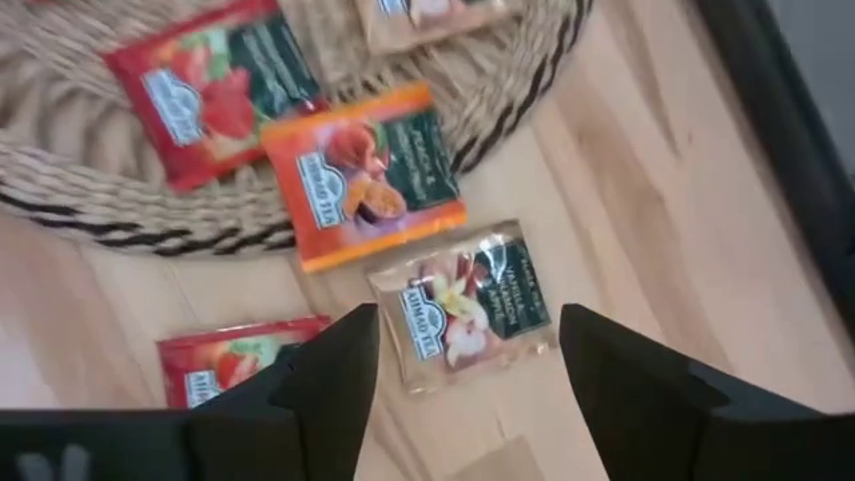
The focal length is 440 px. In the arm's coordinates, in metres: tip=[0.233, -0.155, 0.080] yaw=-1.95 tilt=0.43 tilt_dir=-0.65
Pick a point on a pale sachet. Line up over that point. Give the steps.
Pale sachet: pixel (461, 307)
Where the gripper would land: (427, 293)
Offset right in the picture ≈ 0.016 m
Offset up in the picture ≈ -0.007 m
Picture right, in the arm's axes = (cos(yaw), sin(yaw)) = (cos(-1.95), sin(-1.95)) = (-0.370, -0.929)
Picture up, in the arm's axes = (-sin(yaw), cos(yaw)) = (0.929, -0.370)
Move = offset right × picture right + offset up × picture up = 0.016 × (-0.370, -0.929) + (-0.007) × (0.929, -0.370) = (-0.012, -0.012) m
Target = tip + move = (0.233, -0.155) + (-0.012, -0.012) = (0.221, -0.167) m
Distance to move = √((-0.012)² + (-0.012)²) = 0.017 m
Lined up before moving (within 0.02 m)? 0.017 < 0.02, so yes
